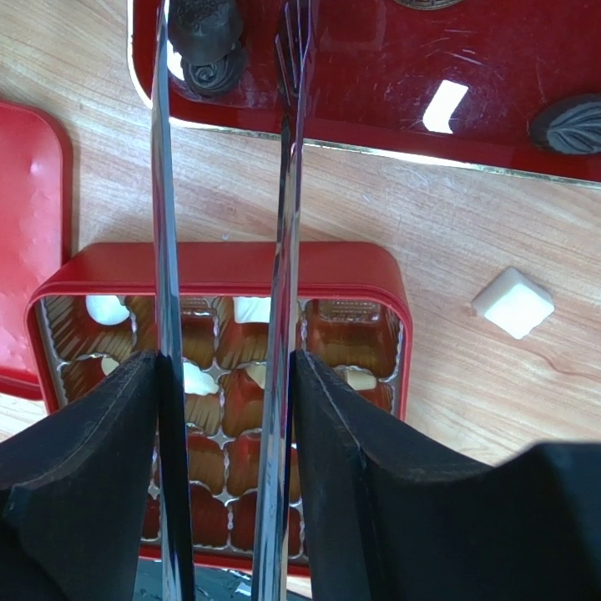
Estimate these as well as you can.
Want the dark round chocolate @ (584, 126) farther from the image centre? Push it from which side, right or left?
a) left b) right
a
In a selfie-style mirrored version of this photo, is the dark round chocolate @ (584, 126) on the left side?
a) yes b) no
a
